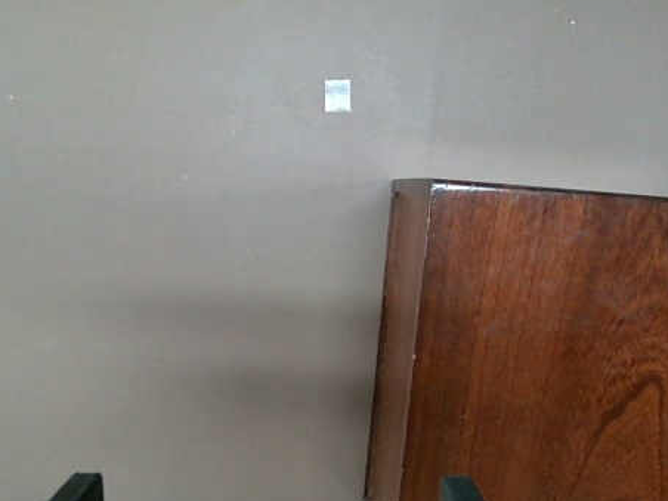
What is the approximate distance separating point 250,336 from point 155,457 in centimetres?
16.7

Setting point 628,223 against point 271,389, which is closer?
point 628,223

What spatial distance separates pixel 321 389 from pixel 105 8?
423 mm

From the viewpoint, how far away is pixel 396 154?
0.559m

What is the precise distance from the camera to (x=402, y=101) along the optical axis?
554 millimetres

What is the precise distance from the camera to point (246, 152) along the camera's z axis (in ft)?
1.817

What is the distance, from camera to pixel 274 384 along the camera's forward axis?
22.81 inches

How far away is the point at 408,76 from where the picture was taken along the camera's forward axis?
55.1 centimetres

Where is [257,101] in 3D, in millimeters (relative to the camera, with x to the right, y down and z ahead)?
(-73, -141, 549)

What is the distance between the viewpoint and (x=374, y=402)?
22.34 inches

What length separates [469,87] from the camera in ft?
1.820

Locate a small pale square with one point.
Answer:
[337, 96]

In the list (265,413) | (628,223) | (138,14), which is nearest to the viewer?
(628,223)

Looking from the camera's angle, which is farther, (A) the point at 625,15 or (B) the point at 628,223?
(A) the point at 625,15

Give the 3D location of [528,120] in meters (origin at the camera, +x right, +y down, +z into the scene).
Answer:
(0.185, -0.124, 0.560)

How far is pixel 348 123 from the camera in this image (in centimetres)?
55.4

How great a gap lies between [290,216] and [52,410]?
320mm
